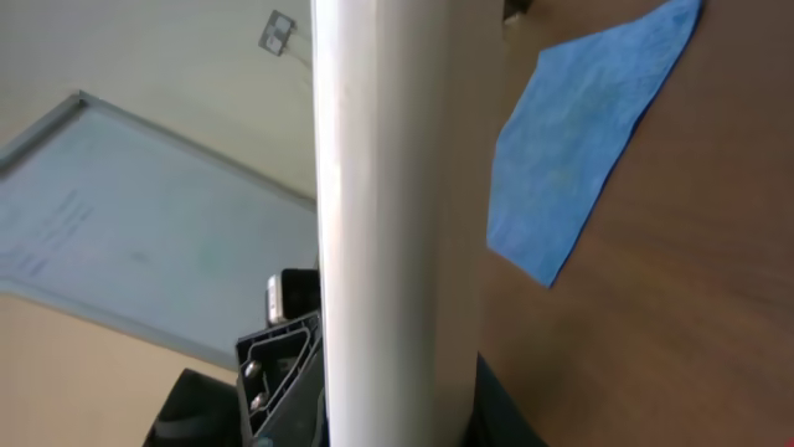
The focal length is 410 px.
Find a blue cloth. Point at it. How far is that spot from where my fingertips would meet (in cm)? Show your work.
Where the fingertips would meet: pixel (396, 350), depth ≈ 9.9 cm
Blue cloth: pixel (583, 137), depth ≈ 45.3 cm
Ahead = object depth - fingertip depth = 45.3 - 9.9 = 35.4 cm
Right of the fingertips ≈ 21.1 cm
Down from the fingertips ≈ -13.0 cm
Distance = √(ahead² + right² + down²) = √(35.4² + 21.1² + (-13.0)²) = 43.2 cm
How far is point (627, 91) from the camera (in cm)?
41.4
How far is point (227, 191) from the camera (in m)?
1.459
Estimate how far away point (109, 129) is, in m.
1.374
